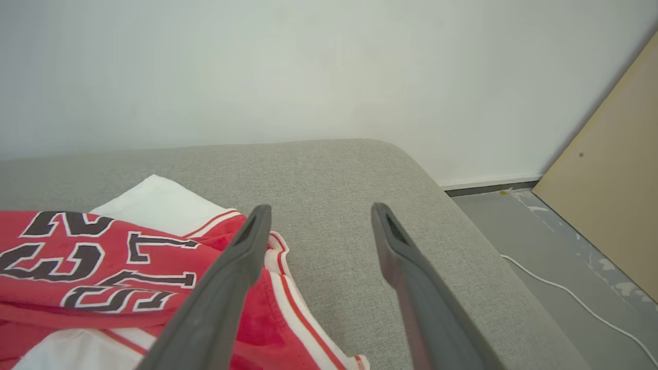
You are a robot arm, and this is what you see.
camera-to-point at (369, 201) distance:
33 centimetres
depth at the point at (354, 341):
20 centimetres
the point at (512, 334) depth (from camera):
23 centimetres
